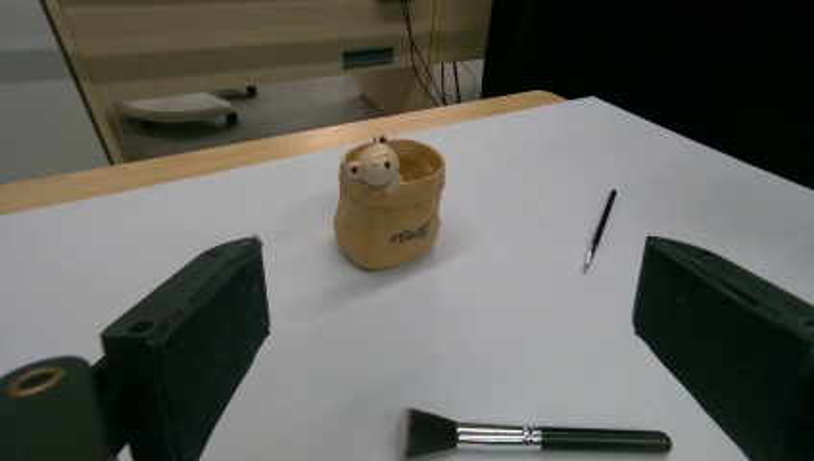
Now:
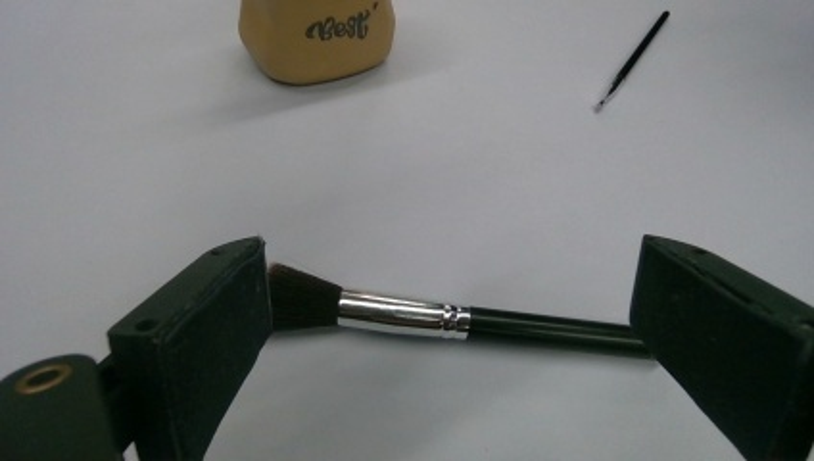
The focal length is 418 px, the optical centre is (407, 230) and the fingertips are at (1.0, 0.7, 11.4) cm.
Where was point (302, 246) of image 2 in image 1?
[401, 383]
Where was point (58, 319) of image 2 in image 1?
out of view
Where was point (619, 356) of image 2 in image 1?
[649, 453]
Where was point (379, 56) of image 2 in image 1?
[430, 245]
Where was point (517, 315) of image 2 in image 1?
[575, 430]
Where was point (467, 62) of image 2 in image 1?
[488, 242]
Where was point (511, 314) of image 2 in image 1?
[570, 429]
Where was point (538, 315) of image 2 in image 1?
[590, 429]
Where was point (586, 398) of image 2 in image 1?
out of view
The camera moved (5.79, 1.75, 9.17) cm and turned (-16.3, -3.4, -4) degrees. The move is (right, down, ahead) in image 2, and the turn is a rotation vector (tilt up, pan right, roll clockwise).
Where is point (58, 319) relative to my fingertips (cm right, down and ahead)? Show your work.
Match in image 1: out of view, so can't triangulate
Depth by eye ≈ 14.5 cm
Right of the camera ≈ -12.3 cm
Down from the camera ≈ 3.1 cm
From the fingertips = (right, down, depth) - fingertips = (-12.3, 3.1, 14.5) - (1.0, 0.7, 11.4) = (-13.3, 2.4, 3.1) cm
If I closed now, would that point be between the fingertips? no
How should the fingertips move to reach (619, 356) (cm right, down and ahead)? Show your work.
Match in image 1: (649, 453)
Lens distortion: small, but the point shifts too little to triangulate reliably
Depth by eye ≈ 15.3 cm
Right of the camera = (x - centre x) · depth / focal length = (619 - 407) · 15.3 / 418 = 7.8 cm
Down from the camera = (y - centre y) · depth / focal length = (356 - 230) · 15.3 / 418 = 4.6 cm
From the fingertips = (right, down, depth) - fingertips = (7.8, 4.6, 15.3) - (1.0, 0.7, 11.4) = (6.8, 3.9, 3.9) cm
If I closed now, would that point be between the fingertips? no
